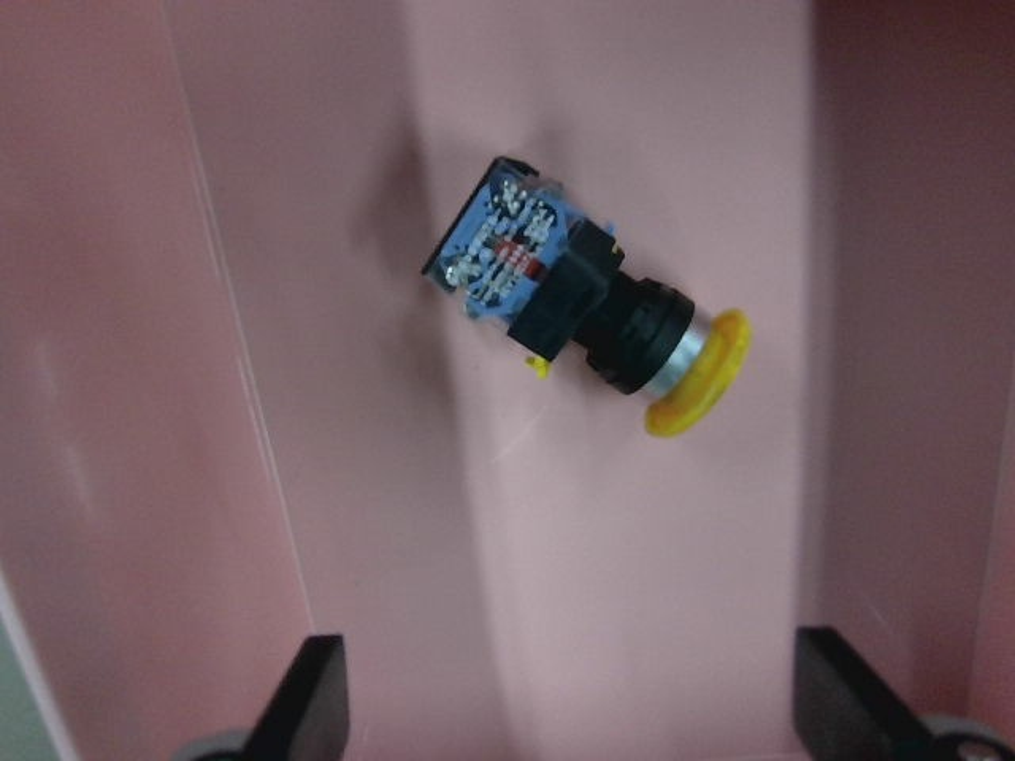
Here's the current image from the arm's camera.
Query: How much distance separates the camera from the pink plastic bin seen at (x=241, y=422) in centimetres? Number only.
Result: 20.9
